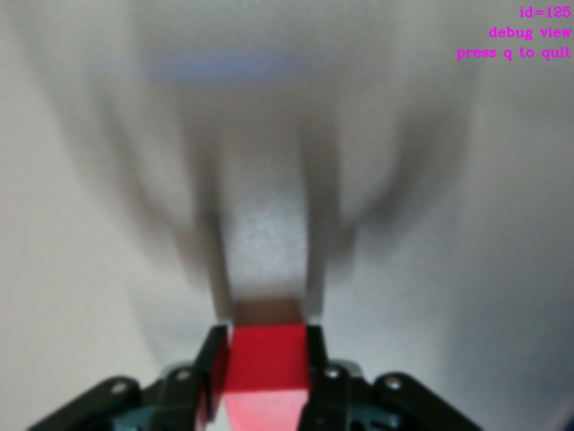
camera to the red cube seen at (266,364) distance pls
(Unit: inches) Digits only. 5.7
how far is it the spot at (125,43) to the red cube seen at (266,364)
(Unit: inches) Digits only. 5.1
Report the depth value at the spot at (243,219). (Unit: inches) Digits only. 5.4
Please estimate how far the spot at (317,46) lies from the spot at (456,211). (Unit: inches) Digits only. 3.2
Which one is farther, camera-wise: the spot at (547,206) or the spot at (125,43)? spot at (547,206)
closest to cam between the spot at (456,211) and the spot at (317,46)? spot at (317,46)
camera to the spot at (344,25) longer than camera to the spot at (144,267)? no
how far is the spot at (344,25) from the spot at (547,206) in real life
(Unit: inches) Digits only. 4.2
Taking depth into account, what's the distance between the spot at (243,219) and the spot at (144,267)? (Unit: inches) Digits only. 2.0
